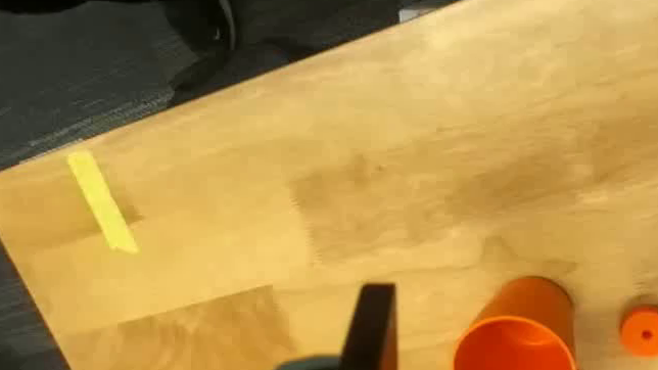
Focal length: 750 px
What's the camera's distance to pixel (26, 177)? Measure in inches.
The camera is 25.6 inches from pixel (26, 177).
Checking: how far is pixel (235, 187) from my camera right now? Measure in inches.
22.6 inches, roughly.
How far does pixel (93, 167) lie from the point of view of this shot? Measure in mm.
It's 619 millimeters away.
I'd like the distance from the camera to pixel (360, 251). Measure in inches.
21.6 inches.
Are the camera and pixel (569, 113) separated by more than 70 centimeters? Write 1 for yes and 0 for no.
0
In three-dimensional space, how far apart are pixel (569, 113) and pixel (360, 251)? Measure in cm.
roughly 18.3 centimeters
